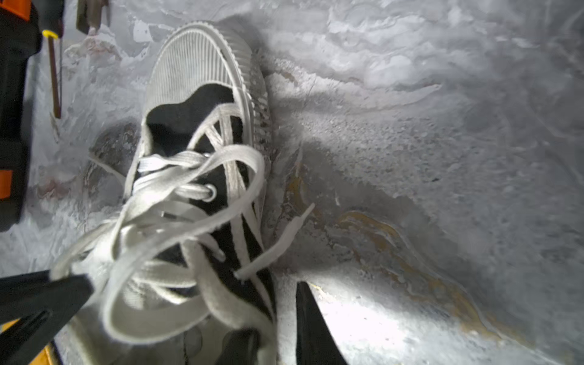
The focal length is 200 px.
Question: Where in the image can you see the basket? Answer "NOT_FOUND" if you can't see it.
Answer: NOT_FOUND

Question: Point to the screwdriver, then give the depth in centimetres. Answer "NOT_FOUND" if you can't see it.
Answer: <55, 72>, 26 cm

